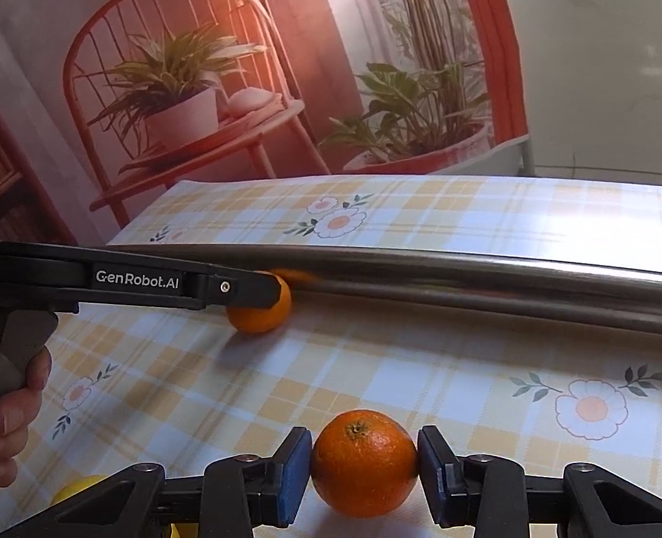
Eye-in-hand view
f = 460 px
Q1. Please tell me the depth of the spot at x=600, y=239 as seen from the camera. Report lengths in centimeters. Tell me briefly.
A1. That's 23.5 cm.

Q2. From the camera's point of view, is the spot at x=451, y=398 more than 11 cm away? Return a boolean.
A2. True

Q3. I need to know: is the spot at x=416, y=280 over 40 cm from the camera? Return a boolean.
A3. False

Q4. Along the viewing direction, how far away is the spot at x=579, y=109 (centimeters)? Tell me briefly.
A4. The depth is 105.0 cm.

